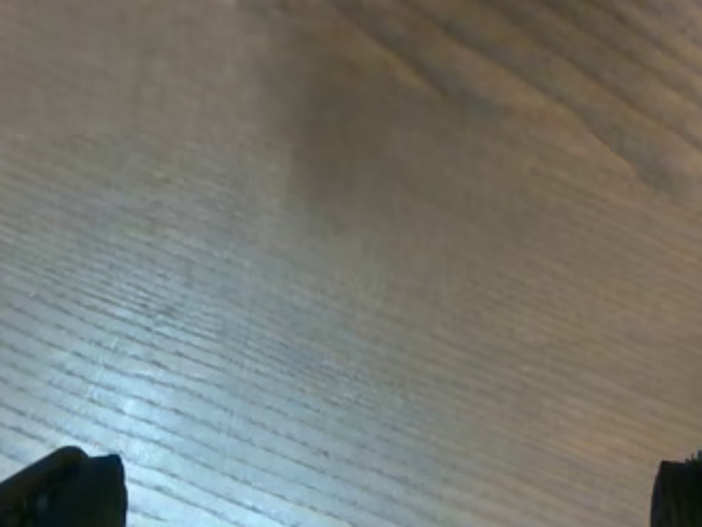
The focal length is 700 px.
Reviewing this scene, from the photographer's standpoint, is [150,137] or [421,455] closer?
[150,137]

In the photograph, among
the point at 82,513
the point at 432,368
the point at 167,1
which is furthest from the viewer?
the point at 432,368

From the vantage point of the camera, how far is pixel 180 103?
24.1cm

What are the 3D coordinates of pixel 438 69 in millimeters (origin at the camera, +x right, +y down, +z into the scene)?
(32, -70, 247)

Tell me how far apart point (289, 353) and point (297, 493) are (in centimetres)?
5.3

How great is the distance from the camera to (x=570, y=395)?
0.264 meters

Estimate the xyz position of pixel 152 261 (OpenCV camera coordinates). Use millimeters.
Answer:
(-68, -1, 245)

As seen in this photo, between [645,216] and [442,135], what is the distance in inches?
3.35

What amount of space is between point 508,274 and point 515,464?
7.4 cm

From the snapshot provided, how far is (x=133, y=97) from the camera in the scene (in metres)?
0.239

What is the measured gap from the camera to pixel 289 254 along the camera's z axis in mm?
249

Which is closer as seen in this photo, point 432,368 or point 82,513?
point 82,513

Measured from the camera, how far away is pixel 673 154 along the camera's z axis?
257mm

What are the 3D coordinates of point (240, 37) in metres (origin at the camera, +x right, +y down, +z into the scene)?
(-0.038, -0.078, 0.240)

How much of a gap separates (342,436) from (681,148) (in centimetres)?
16.9

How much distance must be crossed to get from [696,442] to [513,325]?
0.092 m

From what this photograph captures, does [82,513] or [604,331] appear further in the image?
[604,331]

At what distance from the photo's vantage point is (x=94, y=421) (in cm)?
25.0

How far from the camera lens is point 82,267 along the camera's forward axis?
244mm

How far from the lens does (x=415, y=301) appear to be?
25.5cm

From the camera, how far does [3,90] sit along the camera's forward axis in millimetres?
236

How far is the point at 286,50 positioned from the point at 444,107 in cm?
5.9

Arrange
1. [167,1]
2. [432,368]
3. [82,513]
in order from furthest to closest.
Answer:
[432,368] → [167,1] → [82,513]
